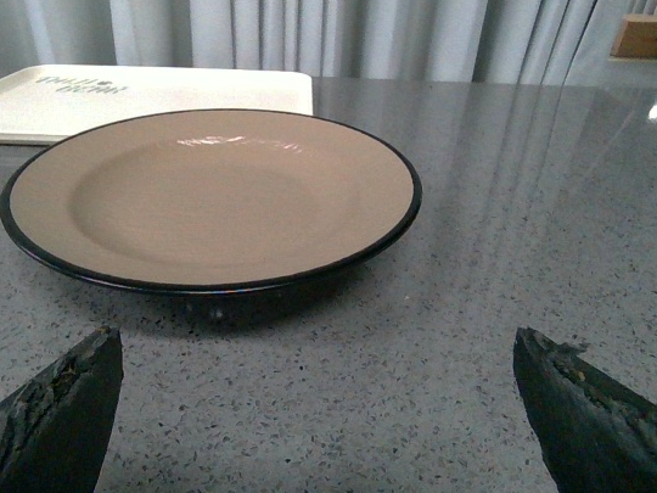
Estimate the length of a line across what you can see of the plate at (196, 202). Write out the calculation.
Actual size: about 20.8 cm
Opposite edges: (0, 202), (420, 202)
Size in pixels = 420 - 0 = 420 px
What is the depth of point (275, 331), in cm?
23.2
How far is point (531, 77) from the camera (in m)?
0.67
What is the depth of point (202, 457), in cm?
17.5
